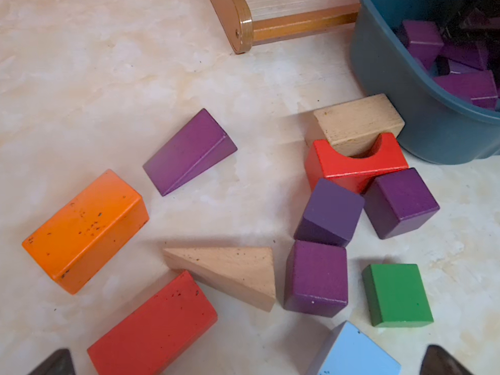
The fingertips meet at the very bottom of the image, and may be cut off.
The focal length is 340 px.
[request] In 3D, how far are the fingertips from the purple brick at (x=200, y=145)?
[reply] 0.154 m.
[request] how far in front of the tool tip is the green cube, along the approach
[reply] 0.084 m.
